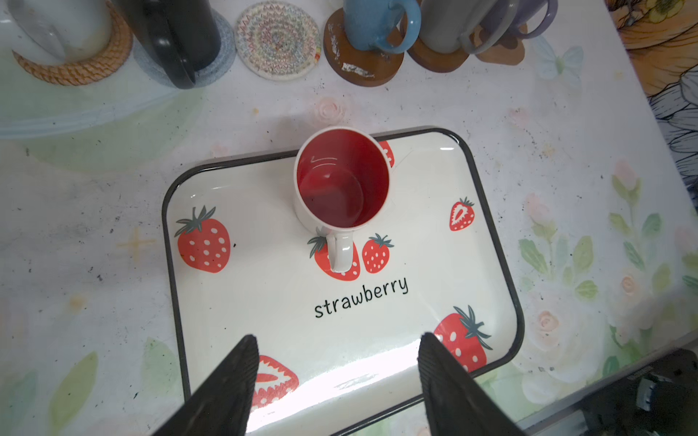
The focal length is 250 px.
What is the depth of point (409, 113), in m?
0.328
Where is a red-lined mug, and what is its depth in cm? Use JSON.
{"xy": [342, 181], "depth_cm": 27.7}
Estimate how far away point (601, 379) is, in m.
0.308
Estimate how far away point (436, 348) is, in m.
0.082
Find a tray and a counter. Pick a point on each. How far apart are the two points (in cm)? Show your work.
Tray: at (264, 302), depth: about 24.8 cm
Counter: at (95, 226), depth: about 23.6 cm
Difference in the image plane: about 17.5 cm
Depth difference = 24.8 - 23.6 = 1.2 cm
Total distance = sqrt(difference in the image plane^2 + depth difference^2) = sqrt(17.5^2 + 1.2^2) = 17.5 cm
